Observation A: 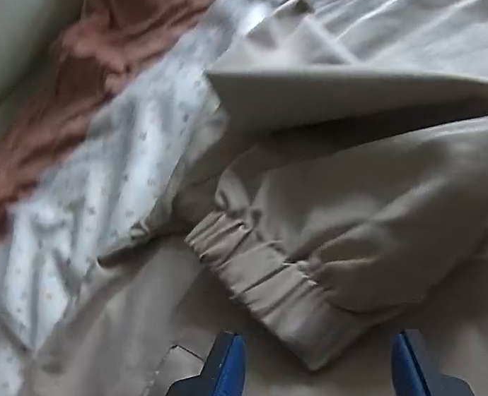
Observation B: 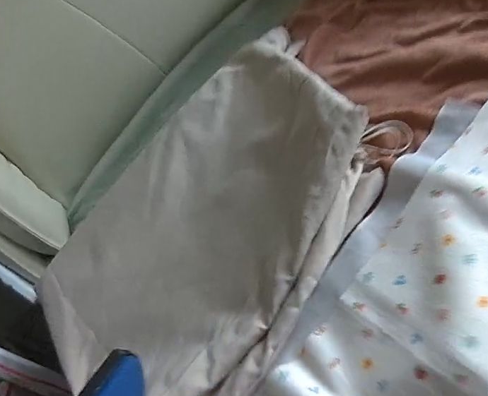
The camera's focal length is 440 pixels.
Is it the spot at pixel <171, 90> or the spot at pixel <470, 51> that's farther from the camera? The spot at pixel <171, 90>
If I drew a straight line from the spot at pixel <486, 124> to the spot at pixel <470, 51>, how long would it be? About 90 mm
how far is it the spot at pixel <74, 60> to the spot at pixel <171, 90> About 174 mm
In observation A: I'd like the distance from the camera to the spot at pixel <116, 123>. About 475 mm
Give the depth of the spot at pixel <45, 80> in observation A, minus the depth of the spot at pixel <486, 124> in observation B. 584 mm
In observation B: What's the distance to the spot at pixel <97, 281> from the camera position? About 403 mm
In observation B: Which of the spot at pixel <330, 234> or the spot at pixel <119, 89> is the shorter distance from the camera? The spot at pixel <330, 234>
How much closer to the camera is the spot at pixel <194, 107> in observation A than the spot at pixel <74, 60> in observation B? 205 mm
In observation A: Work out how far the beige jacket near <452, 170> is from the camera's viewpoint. About 176 mm
